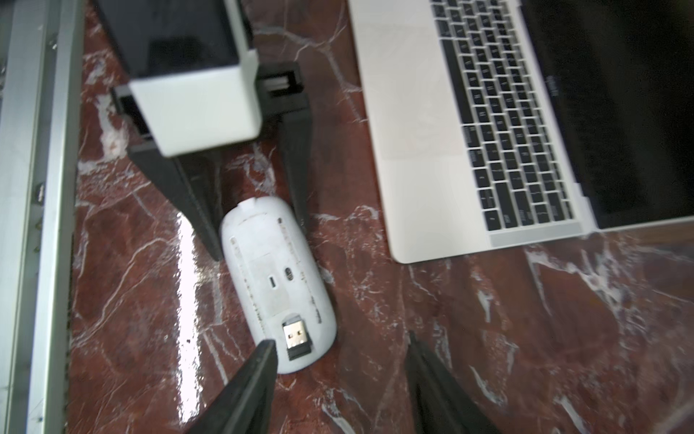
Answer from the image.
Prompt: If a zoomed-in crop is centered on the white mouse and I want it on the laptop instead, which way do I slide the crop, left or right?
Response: right

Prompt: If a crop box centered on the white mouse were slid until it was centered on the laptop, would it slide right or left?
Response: right

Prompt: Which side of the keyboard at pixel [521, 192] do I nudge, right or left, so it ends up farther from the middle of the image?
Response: left

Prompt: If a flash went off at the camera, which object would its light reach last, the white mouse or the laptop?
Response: the laptop

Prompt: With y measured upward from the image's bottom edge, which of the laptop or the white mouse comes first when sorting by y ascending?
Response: the white mouse

